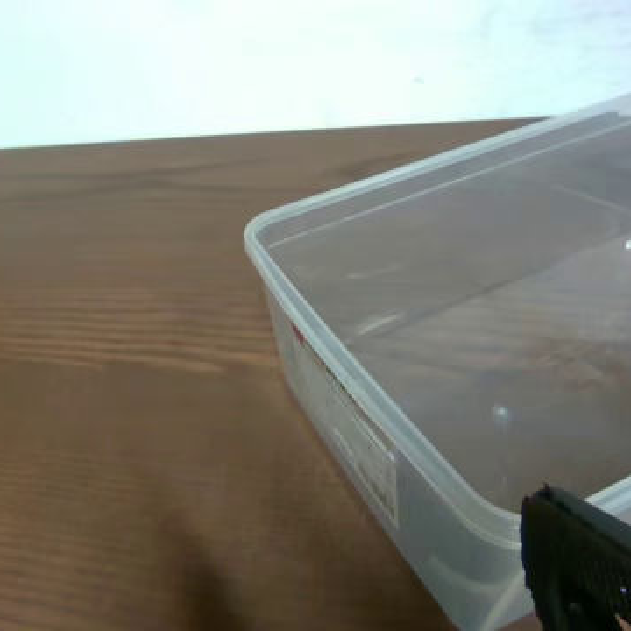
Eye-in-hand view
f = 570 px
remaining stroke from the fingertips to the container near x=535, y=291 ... 25.8 centimeters
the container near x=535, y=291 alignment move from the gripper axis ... 18.3 centimeters right / 7.1 centimeters down
